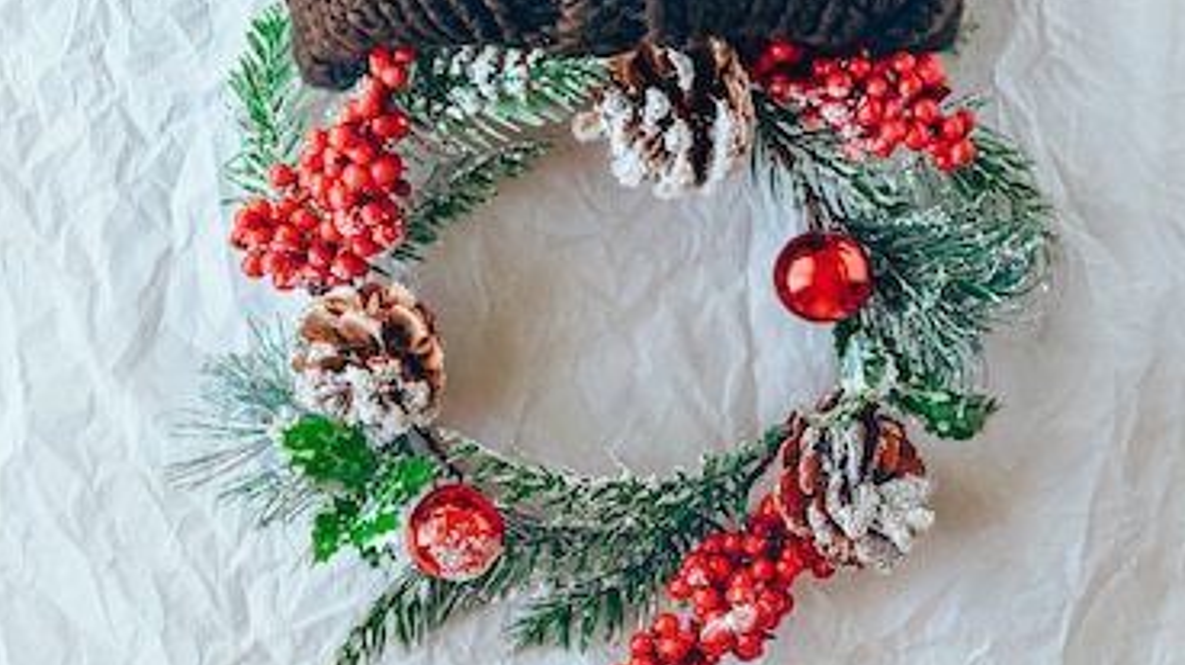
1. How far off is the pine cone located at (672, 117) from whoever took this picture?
about 94.8 cm
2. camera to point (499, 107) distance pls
about 96.8 cm
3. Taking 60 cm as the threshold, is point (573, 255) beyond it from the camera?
yes
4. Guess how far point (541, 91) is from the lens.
about 96.4 cm
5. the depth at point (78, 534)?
about 102.7 cm
